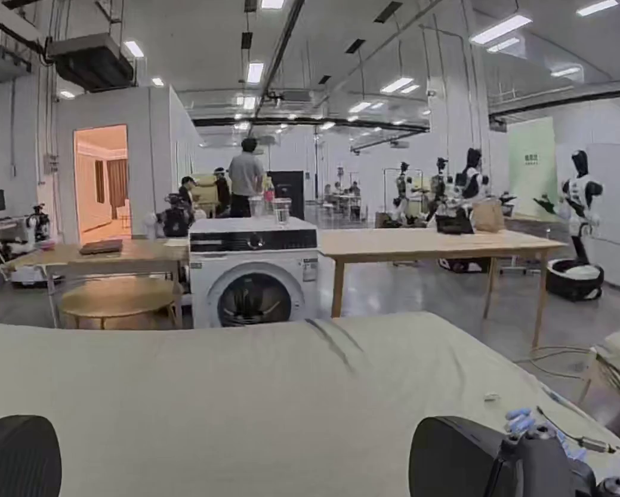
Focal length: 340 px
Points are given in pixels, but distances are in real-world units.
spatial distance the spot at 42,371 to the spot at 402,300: 3053 millimetres
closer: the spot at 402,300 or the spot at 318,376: the spot at 318,376
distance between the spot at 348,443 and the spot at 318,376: 247 millimetres
